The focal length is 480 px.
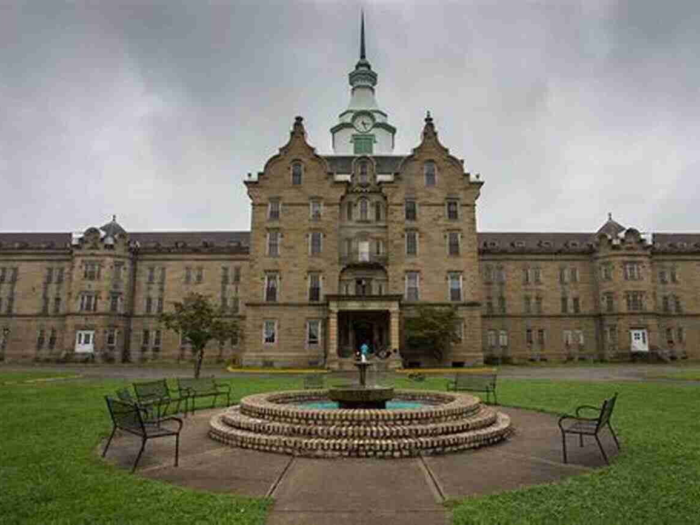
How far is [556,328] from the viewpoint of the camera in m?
57.6

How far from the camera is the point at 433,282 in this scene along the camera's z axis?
43411 mm

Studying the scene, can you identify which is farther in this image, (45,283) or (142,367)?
(45,283)

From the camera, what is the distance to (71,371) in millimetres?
36815

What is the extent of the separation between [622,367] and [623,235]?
1976cm

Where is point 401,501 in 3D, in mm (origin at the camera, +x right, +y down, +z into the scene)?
(681, 3146, 6325)

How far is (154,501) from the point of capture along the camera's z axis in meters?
6.20

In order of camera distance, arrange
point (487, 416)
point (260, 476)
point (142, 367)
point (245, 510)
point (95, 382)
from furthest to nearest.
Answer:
1. point (142, 367)
2. point (95, 382)
3. point (487, 416)
4. point (260, 476)
5. point (245, 510)

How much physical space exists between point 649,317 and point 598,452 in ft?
177

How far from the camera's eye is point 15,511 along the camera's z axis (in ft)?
19.2

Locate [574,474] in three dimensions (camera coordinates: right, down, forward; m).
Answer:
(3.54, 3.34, 7.48)

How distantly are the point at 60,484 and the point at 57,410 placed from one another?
866 centimetres

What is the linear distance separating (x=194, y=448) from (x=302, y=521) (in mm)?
4623

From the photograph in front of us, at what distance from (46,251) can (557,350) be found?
63664mm

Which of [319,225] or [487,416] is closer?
[487,416]

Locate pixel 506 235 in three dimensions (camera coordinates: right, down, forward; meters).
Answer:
(21.99, -3.80, 67.07)

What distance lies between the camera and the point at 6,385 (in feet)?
76.1

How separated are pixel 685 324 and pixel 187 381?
204 feet

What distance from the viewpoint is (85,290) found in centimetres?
5680

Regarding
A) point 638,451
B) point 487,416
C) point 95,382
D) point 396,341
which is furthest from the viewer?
point 396,341

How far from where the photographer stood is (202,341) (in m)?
30.4

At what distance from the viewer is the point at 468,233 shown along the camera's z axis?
44.2 meters

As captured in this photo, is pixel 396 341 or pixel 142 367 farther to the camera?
pixel 142 367
